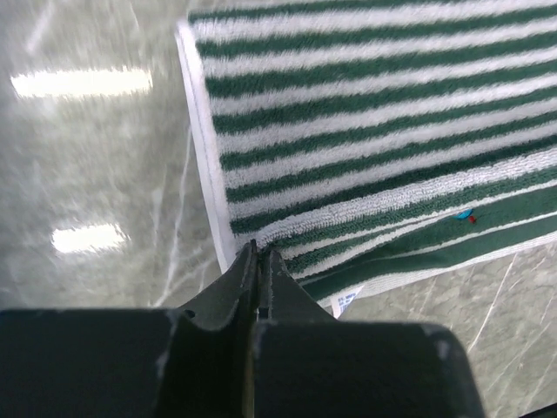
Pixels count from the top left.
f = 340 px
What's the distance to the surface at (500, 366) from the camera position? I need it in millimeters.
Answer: 334 mm.
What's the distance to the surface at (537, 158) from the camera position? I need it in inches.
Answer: 9.3 in, roughly.
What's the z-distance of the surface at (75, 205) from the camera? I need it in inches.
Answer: Its depth is about 7.0 in.
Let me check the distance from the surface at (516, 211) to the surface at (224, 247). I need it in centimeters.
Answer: I get 22.5 cm.
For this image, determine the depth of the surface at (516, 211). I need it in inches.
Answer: It's 10.3 in away.
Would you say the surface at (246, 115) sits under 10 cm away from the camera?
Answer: no
